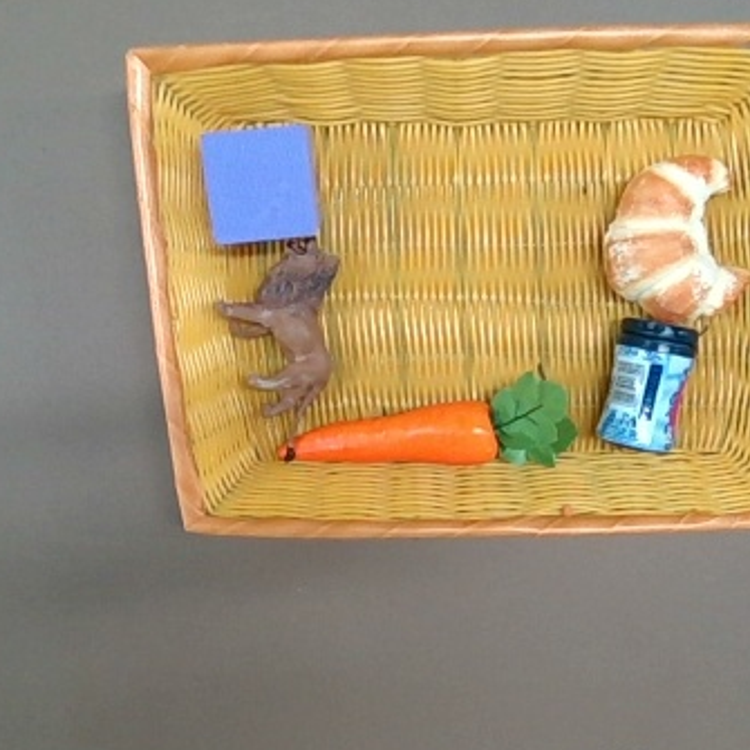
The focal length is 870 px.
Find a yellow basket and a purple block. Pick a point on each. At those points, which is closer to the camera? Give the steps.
Yellow basket: pixel (477, 155), depth ≈ 54.1 cm
Purple block: pixel (258, 171), depth ≈ 48.3 cm
Depths: 48.3 < 54.1
Answer: purple block
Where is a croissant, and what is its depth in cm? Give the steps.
Position in the image: (661, 267)
Edge pixels: (655, 164), (690, 326)
Size in the image = sqrt((690 - 655)^2 + (326 - 164)^2) = 166 px
Physical size ≈ 9.8 cm
Depth = focal length * physical size / size in the image = 870 * 9.8 / 166 = 51.4 cm
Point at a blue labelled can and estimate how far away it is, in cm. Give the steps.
Position in the image: (648, 379)
Edge pixels: (634, 446), (661, 323)
Size in the image = sqrt((661 - 634)^2 + (446 - 323)^2) = 126 px
Physical size ≈ 7.6 cm
Depth = focal length * physical size / size in the image = 870 * 7.6 / 126 = 52.5 cm
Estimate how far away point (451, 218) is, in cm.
55.0
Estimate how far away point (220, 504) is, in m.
0.541
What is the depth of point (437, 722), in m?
0.619
